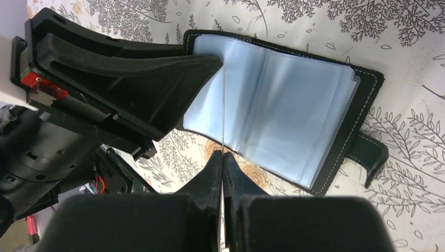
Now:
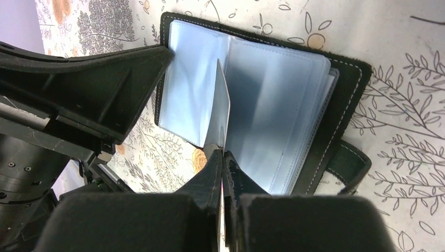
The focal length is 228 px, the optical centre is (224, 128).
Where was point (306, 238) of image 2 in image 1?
on the gripper
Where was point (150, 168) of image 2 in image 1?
hidden
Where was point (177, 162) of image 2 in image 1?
[188, 145]
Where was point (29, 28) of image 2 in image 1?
out of view
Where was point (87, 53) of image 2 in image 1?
[95, 15]
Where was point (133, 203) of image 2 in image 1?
on the gripper
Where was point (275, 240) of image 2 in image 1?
on the gripper
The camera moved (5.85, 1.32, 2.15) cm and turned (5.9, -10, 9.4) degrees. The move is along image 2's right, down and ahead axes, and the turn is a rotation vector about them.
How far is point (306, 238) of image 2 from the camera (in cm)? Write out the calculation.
Match in image 1: it moves with the camera, so can't triangulate
Estimated depth ≈ 3.0 cm
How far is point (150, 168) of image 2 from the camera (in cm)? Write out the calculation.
Match in image 1: hidden, so can't triangulate
Estimated depth ≈ 27.7 cm
